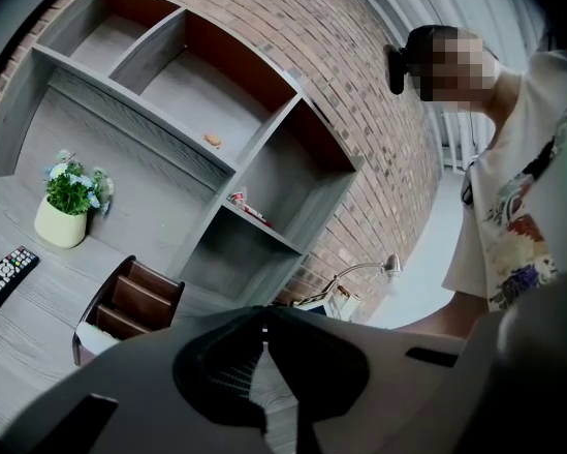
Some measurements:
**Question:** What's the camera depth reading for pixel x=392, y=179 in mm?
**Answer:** roughly 764 mm

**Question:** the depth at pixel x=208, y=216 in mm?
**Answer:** roughly 264 mm

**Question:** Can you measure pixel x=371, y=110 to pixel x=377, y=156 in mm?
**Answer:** roughly 211 mm

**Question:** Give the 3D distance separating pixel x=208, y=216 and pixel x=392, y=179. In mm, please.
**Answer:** roughly 926 mm

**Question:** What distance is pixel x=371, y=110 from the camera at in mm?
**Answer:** roughly 563 mm

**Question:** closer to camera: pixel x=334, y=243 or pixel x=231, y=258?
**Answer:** pixel x=231, y=258

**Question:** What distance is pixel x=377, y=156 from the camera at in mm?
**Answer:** roughly 652 mm

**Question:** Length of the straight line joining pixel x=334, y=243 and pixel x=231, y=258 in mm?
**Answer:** roughly 433 mm

